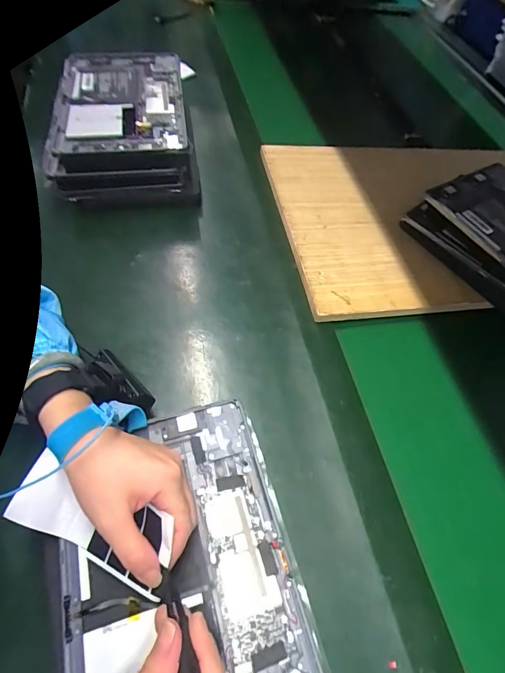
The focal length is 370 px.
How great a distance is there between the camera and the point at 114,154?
0.474m

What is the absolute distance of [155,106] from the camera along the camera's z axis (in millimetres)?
535

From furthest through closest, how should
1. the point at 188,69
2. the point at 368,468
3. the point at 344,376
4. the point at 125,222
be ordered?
the point at 188,69
the point at 125,222
the point at 344,376
the point at 368,468

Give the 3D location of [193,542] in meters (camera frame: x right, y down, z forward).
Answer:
(-0.047, 0.164, 0.294)

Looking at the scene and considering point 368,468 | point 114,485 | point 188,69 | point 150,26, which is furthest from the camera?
point 150,26

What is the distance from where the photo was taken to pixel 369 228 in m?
0.525

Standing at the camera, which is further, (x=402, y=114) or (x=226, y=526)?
(x=402, y=114)

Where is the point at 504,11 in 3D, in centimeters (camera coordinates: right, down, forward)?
(65.5, -84.6, 95.7)

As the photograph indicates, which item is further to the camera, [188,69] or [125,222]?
[188,69]

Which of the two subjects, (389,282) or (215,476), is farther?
(389,282)

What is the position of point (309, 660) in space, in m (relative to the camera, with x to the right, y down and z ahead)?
(0.040, 0.228, 0.260)

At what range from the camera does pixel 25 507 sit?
0.899 ft

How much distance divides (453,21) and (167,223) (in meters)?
1.129

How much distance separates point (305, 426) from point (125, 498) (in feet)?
0.624

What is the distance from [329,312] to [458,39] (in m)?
1.214

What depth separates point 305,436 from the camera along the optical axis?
1.210 feet

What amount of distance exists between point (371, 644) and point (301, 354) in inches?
10.14

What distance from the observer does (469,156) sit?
646 mm

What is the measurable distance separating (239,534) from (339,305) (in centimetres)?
26.8

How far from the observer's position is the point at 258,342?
42.6 centimetres

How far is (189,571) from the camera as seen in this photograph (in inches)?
11.17

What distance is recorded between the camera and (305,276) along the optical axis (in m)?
0.464

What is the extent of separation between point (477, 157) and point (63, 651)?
0.842 meters
